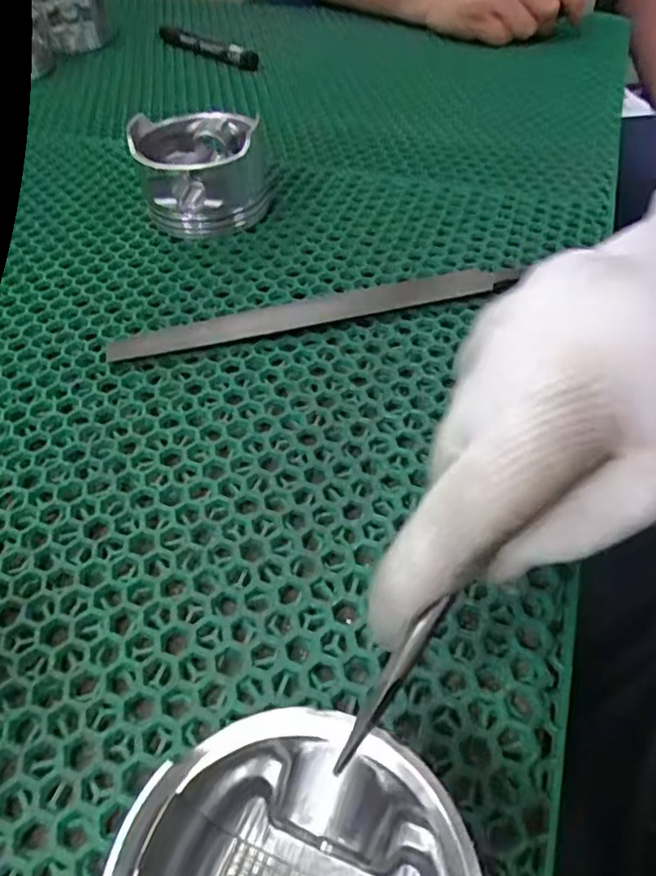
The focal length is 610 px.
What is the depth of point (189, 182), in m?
0.349
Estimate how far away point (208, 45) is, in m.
0.588
